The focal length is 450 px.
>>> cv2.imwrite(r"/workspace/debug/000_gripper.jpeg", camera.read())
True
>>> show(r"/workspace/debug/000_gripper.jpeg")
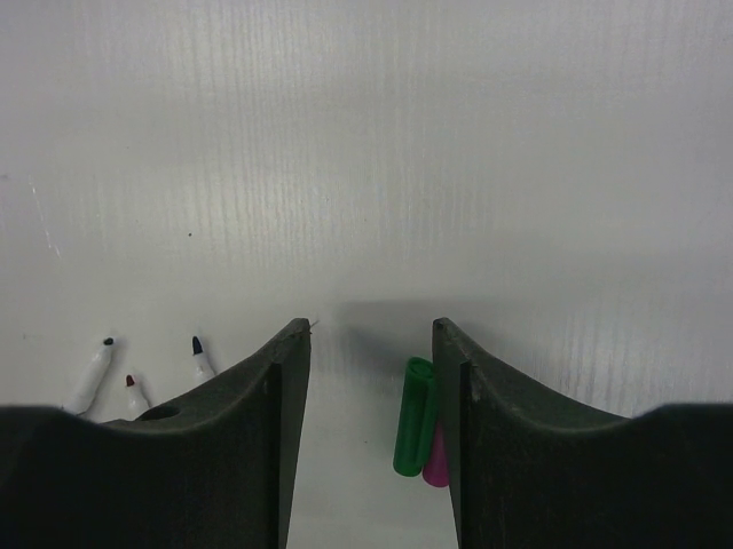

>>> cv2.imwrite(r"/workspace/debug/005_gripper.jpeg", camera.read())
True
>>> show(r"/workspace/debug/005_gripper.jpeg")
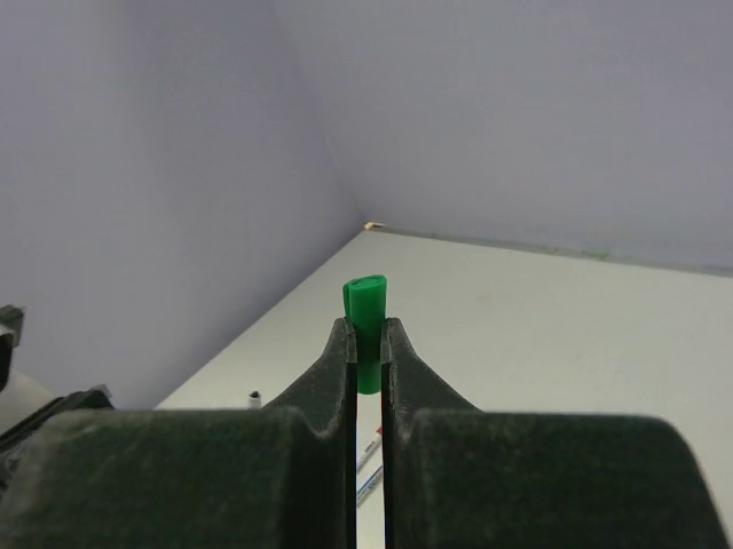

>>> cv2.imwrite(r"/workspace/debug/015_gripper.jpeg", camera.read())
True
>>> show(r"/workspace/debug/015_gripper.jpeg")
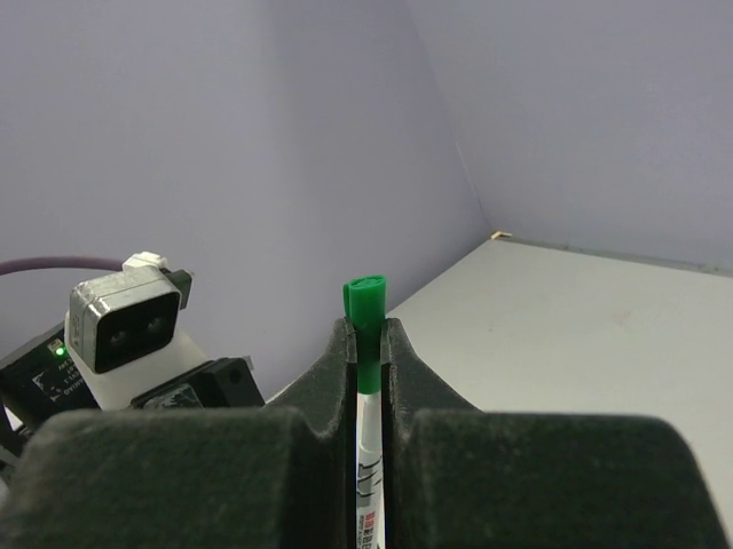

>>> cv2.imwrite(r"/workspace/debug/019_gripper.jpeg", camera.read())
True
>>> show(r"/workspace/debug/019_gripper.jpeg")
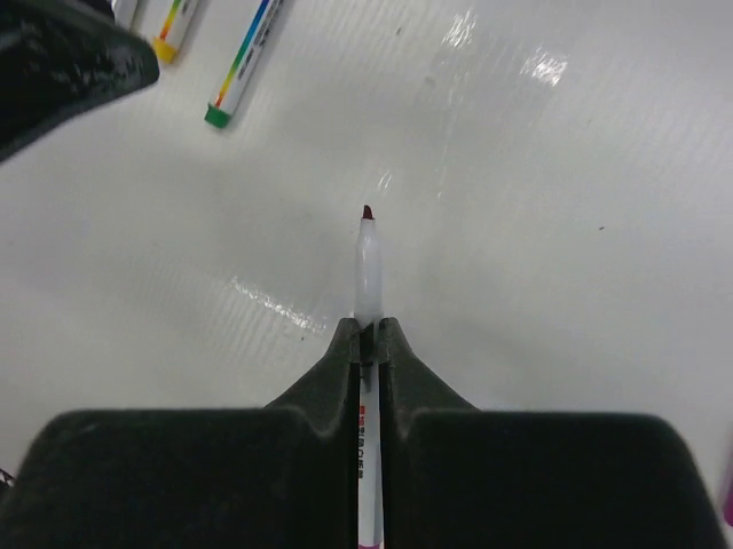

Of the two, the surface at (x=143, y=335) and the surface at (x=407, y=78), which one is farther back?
The surface at (x=143, y=335) is more distant.

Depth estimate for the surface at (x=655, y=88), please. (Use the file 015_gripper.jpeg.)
Around 529 mm.

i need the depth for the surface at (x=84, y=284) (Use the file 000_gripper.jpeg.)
The depth is 185 mm.

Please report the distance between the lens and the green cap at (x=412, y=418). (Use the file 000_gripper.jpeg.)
I'd say 155 mm.

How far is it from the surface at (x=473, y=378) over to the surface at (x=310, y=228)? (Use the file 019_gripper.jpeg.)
Estimated: 95 mm.

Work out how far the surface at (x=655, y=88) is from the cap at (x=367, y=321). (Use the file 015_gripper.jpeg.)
About 573 mm apart.

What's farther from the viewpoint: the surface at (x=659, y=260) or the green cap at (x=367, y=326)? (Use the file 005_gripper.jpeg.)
My answer is the surface at (x=659, y=260).

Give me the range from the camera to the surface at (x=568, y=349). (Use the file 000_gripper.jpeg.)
147 mm, roughly.

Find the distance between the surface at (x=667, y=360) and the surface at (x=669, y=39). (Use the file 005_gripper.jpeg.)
Around 323 mm.

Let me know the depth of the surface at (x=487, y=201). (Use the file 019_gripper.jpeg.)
181 mm from the camera.

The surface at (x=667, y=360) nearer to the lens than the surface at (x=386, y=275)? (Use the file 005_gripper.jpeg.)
Yes

